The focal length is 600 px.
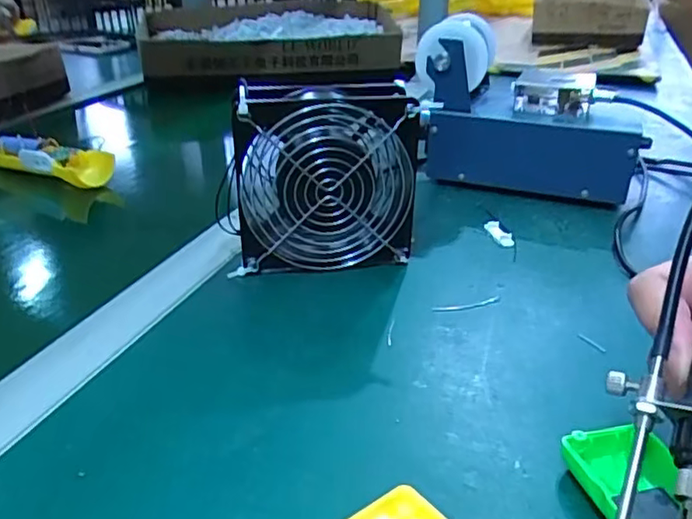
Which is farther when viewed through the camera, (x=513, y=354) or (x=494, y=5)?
(x=494, y=5)

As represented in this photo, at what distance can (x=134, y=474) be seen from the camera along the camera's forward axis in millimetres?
266

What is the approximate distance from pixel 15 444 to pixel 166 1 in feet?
3.442

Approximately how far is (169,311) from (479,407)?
199 millimetres

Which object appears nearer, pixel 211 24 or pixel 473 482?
pixel 473 482

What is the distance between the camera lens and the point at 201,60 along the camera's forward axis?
0.882 m

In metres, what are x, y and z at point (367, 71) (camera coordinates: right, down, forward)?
(0.035, -0.308, 0.972)

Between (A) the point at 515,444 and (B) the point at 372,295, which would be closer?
(A) the point at 515,444

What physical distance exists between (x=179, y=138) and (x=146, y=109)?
68 millimetres

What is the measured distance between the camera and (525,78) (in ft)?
1.747

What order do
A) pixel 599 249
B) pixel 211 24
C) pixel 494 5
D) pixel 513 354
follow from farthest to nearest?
1. pixel 494 5
2. pixel 211 24
3. pixel 599 249
4. pixel 513 354

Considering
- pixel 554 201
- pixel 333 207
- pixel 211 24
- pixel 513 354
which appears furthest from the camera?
pixel 211 24

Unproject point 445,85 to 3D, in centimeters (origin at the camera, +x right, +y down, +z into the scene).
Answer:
(8.9, -15.5, 53.0)

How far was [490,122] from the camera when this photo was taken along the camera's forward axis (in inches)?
21.48

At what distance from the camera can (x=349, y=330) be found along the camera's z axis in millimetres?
363

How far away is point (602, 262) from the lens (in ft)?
1.438

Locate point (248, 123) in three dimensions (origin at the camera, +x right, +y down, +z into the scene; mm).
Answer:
(-60, -83, 363)

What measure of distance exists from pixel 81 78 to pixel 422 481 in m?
1.165

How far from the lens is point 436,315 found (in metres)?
0.377

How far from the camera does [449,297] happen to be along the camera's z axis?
394mm

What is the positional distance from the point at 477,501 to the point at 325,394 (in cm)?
9.4

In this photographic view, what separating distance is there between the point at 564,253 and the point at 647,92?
533mm

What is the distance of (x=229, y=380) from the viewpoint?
0.323 metres
